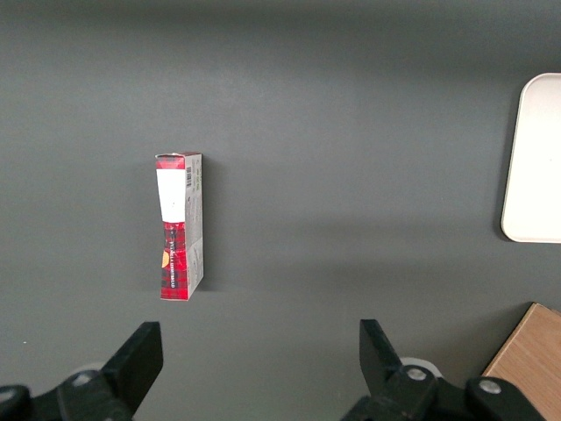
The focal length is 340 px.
Calculate the distance from the spot at pixel [194, 255] to the red-and-grey rectangular carton at [180, 227].
Answer: 6.6cm
Distance of the spot at pixel [520, 268] from camera < 100cm? Answer yes or no.
Answer: yes
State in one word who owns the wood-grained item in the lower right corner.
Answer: Unknown
is the spot at pixel [189, 396] behind the red-and-grey rectangular carton at [180, 227] depth-wise
Answer yes or no.
Answer: yes
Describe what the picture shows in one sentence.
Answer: A small red and white carton sits on a plain grey surface, with a white rounded-corner object at the right, a wood-grained piece at the lower right, and black gripper parts along the bottom edge.
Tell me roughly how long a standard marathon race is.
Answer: About 42 kilometres
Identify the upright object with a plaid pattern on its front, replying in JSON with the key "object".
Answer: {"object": "small carton"}
Find the distance between the spot at pixel [3, 224] and the camera.
Answer: 49.1cm
